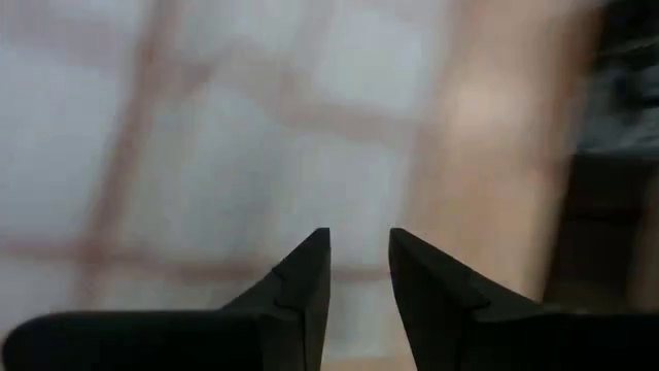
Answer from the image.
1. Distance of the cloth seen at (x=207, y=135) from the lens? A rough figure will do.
128 mm
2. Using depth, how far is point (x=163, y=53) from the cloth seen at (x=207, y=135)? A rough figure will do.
32 mm
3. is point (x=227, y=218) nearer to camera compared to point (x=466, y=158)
yes
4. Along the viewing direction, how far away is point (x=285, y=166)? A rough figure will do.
147 mm
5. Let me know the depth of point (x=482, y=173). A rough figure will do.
238 mm
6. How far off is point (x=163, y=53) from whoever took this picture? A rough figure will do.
119 mm
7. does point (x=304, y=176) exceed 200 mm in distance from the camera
no
